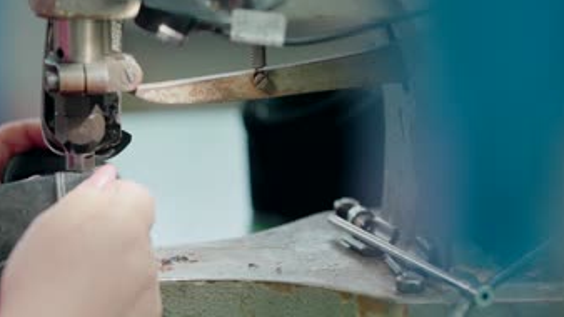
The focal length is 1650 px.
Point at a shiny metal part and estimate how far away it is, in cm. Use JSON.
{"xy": [282, 80], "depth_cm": 94.5}
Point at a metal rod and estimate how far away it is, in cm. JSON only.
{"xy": [414, 262], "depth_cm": 90.3}
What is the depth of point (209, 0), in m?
0.807
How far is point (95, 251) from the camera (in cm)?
76.8
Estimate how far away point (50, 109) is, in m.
0.840
